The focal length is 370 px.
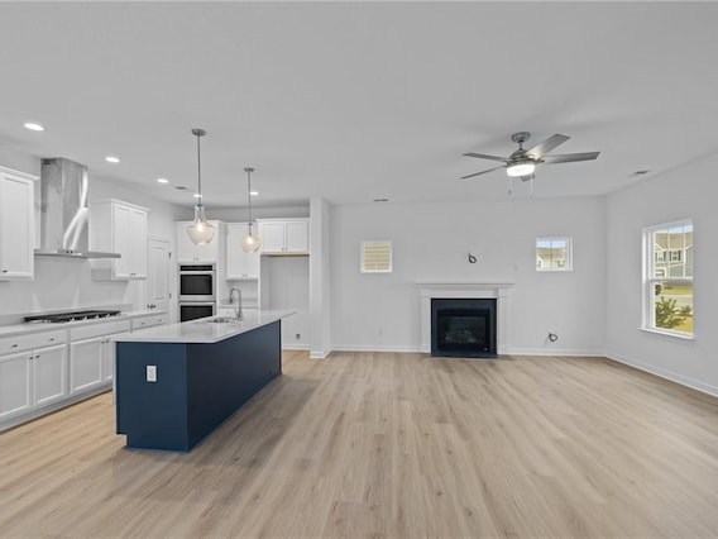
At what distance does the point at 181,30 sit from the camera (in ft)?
6.66

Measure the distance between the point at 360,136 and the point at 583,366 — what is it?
16.8 feet

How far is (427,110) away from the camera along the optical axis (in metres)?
3.12

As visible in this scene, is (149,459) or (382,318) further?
(382,318)

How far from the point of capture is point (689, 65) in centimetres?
251

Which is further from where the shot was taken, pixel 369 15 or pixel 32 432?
pixel 32 432

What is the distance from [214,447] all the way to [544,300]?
6.00m

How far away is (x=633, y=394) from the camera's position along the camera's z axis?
4.60 meters

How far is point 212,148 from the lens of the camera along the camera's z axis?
3.93m

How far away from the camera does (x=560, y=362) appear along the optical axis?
20.7 feet

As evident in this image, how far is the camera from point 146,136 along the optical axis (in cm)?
353

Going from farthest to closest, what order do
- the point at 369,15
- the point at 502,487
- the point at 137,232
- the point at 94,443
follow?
the point at 137,232 → the point at 94,443 → the point at 502,487 → the point at 369,15

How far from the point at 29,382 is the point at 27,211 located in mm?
1764

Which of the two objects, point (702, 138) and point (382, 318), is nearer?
point (702, 138)

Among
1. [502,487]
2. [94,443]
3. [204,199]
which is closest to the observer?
[502,487]

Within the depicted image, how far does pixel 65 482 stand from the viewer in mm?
2473

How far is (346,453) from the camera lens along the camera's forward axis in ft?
9.76

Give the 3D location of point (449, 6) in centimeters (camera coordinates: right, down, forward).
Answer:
(46, -133, 191)

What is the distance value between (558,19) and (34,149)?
4904mm

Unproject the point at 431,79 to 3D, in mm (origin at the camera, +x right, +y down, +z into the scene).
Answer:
(502, -1325, 2612)

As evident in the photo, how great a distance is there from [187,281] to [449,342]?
499 centimetres

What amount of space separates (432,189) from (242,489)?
4.89m

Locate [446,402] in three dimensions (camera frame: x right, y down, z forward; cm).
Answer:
(99, 151, 425)
